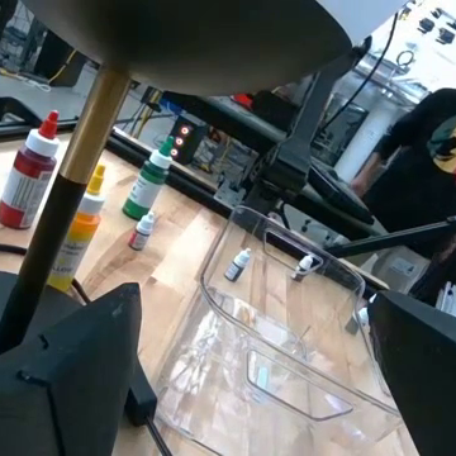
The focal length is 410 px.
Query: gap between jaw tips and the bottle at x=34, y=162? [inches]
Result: 13.9
